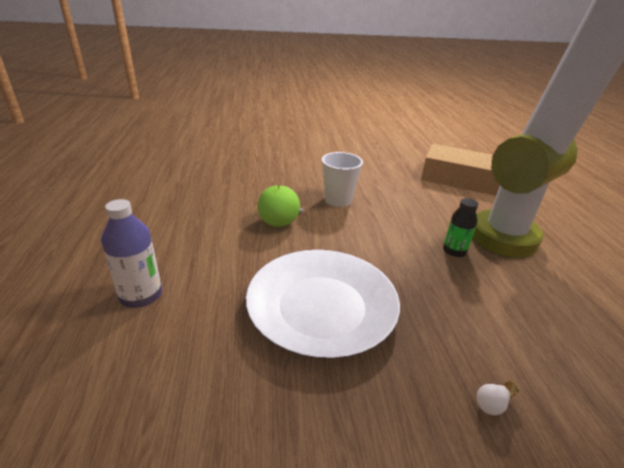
closer: the bulb at <496, 397> or the bottle at <130, 256>	The bulb.
closer: point <214, 244> or the plate at <323, 303>	The plate at <323, 303>.
closer: point <593, 104> or point <42, 44>	Point <593, 104>.
closer: point <297, 118> or point <573, 72>	Point <573, 72>.
